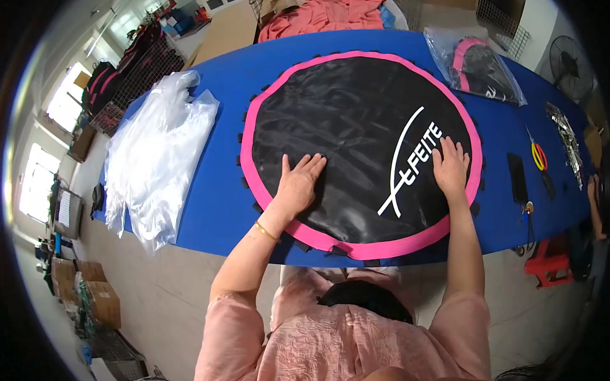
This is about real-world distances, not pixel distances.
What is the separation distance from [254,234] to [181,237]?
337mm

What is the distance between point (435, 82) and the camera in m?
0.500

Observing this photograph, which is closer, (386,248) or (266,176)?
(386,248)

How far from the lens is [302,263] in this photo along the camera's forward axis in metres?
0.438

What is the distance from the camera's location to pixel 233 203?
0.521 m

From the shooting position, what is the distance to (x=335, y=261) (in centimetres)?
40.9

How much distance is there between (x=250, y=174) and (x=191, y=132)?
0.322m

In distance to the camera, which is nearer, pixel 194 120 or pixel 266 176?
pixel 266 176

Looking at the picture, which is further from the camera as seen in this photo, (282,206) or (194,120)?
(194,120)

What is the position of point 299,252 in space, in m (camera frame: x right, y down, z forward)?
(-0.013, 0.140, 0.436)

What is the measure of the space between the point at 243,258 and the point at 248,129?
0.407m

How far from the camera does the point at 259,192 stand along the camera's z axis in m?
0.500

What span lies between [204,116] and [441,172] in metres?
0.778

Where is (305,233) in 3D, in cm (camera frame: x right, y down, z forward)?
(0.1, 9.6, 43.6)

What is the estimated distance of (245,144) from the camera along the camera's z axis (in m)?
0.570

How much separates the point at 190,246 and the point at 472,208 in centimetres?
79.8

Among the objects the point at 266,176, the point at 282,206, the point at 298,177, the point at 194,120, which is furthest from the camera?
the point at 194,120

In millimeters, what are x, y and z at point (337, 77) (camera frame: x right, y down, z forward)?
(109, -396, 606)

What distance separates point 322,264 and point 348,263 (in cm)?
5.8

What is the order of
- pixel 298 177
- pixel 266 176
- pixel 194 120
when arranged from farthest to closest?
pixel 194 120
pixel 266 176
pixel 298 177

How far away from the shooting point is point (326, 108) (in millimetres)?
573

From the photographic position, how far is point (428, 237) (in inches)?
14.59

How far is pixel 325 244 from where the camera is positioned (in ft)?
1.355
